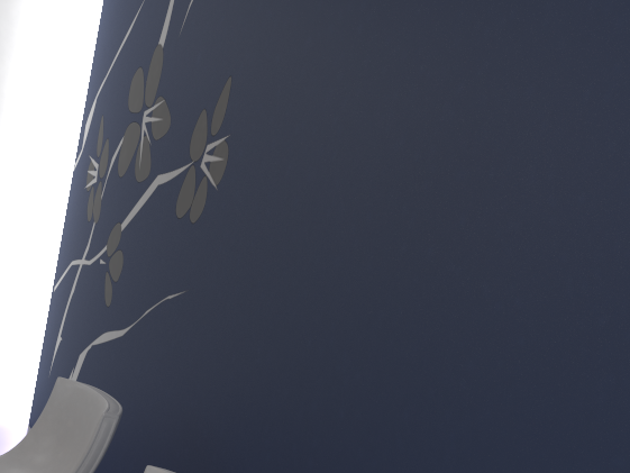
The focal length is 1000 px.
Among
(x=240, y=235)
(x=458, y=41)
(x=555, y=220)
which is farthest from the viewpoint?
(x=240, y=235)

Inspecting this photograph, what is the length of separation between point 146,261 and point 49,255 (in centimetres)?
203

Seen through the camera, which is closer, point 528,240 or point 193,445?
point 528,240

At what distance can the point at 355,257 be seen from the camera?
8.99ft

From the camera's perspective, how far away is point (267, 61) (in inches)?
139

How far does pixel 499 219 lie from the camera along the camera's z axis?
2.19m

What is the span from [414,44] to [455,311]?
2.53ft

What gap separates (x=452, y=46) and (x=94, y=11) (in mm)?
4206

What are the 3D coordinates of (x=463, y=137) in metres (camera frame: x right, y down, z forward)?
(0.35, -0.23, 2.36)

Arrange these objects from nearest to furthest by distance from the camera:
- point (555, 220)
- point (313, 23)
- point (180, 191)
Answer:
point (555, 220)
point (313, 23)
point (180, 191)

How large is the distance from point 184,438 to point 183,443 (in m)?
0.02

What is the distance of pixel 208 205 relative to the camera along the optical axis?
12.6 ft

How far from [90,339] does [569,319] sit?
3539 millimetres

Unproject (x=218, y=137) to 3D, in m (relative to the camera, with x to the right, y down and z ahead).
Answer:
(-0.37, -0.38, 3.86)

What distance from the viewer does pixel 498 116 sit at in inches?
88.7

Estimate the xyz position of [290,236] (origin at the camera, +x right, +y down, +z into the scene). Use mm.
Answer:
(-77, 1, 3140)

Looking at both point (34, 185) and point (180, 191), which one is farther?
point (34, 185)

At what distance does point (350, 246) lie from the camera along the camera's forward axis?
277cm

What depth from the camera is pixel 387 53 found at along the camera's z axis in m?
2.76

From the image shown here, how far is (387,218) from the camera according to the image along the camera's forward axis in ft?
8.59

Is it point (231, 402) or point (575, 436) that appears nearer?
point (575, 436)

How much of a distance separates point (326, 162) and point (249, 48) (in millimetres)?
894

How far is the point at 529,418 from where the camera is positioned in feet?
6.51
